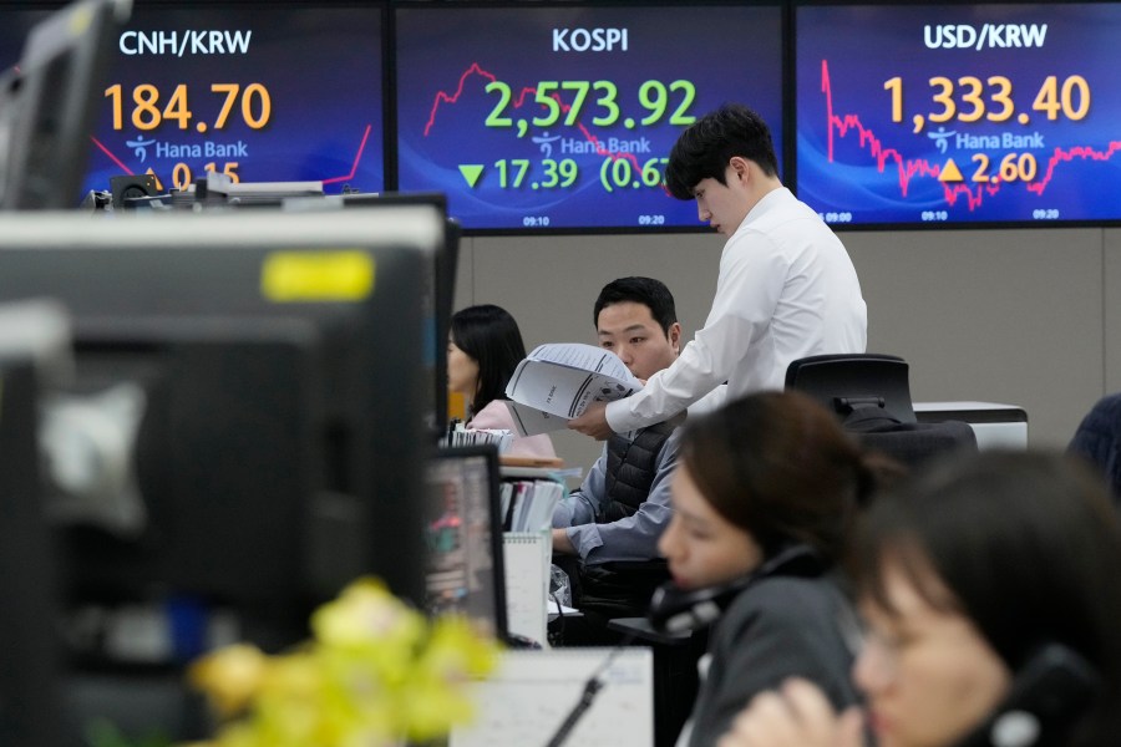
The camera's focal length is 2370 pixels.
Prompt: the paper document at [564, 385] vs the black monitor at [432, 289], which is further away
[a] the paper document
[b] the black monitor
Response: a

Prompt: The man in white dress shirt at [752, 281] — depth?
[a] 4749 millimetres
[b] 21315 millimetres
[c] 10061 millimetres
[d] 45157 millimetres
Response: a

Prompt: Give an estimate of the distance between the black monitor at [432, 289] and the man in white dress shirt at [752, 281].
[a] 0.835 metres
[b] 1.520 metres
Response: b

